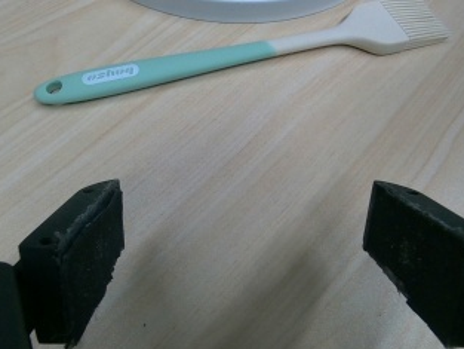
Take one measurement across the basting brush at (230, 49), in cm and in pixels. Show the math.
True size ≈ 19.0 cm
Opposite edges: (61, 76), (436, 18)
Apparent size = √((436 - 61)² + (76 - 18)²) = 379 px
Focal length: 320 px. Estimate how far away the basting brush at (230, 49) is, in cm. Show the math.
Depth = focal length × true size / apparent size = 320 × 19.0 / 379 = 16.0 cm
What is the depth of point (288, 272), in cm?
11.4
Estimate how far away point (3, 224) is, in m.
0.118
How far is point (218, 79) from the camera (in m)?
0.150
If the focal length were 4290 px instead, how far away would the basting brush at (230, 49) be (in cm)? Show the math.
Depth = focal length × true size / apparent size = 4290 × 19.0 / 379 = 215.1 cm
